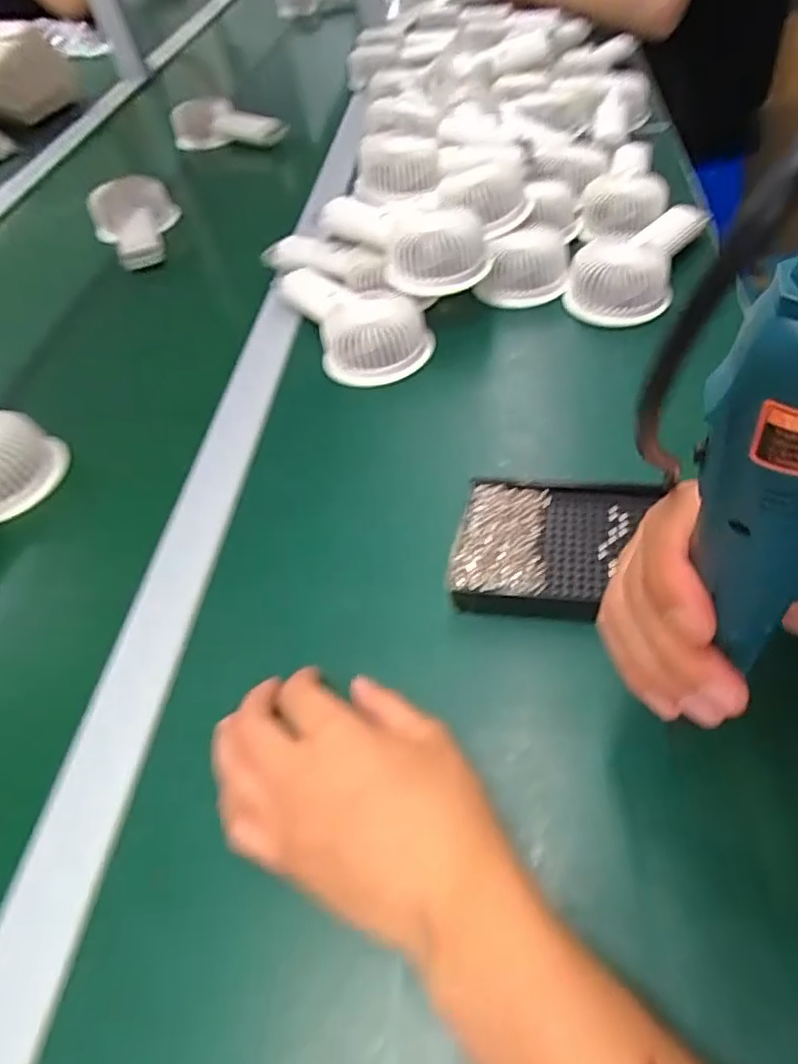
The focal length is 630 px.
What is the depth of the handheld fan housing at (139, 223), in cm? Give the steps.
Opposite edges: (133, 174), (133, 272)
Real size: about 10.8 cm
Apparent size = 272 - 174 = 98 px
Depth = focal length * real size / apparent size = 630 * 10.8 / 98 = 69.4 cm
